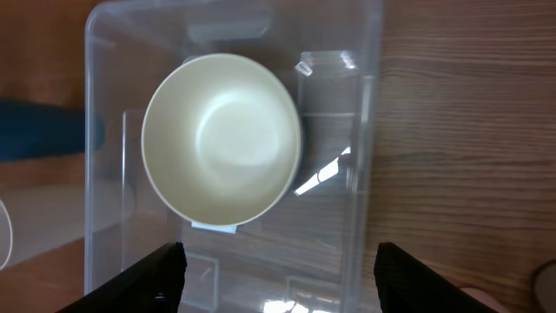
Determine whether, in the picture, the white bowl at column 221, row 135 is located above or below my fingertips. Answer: above
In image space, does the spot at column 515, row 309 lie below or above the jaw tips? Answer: below
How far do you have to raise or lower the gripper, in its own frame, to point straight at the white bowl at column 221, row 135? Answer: down 4.8 cm
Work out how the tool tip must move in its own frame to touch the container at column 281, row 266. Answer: right 0.6 cm / down 21.1 cm / forward 20.0 cm
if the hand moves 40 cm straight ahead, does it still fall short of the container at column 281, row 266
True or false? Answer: false
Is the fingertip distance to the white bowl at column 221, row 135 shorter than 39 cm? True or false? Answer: true
